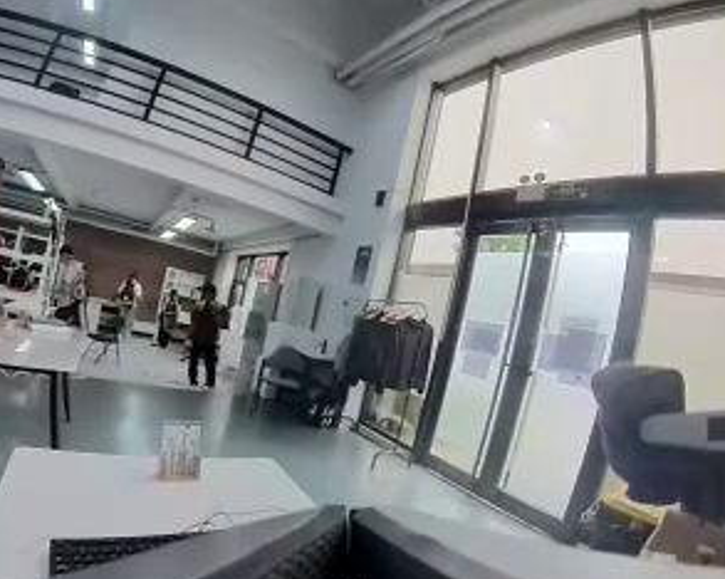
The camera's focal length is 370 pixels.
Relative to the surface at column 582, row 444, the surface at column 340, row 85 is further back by 3.0 m.
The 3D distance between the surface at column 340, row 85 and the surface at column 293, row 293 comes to 3.2 m.
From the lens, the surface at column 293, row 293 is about 5.0 m away.
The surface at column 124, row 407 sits 3.0 m from the camera.
